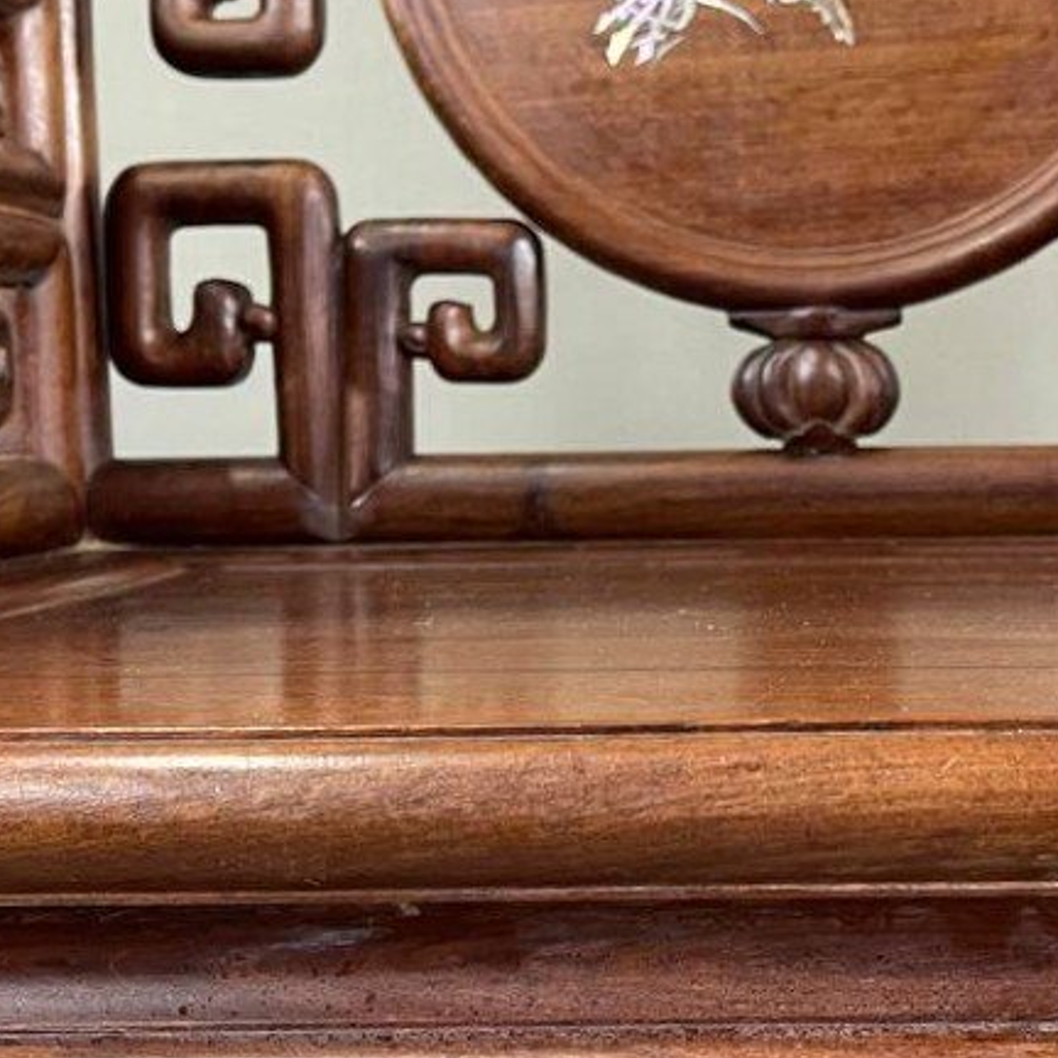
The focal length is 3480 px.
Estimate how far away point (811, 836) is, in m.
0.75
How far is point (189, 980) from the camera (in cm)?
78.2
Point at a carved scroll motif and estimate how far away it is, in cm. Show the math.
Pixel: (300, 339)
Opposite edges: (101, 473), (542, 268)
Size in pixels = sqrt((542 - 101)^2 + (473 - 268)^2) = 486 px
True size ≈ 15.6 cm
Depth = focal length * true size / size in pixels = 3480 * 15.6 / 486 = 111.7 cm
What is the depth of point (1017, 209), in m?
1.11
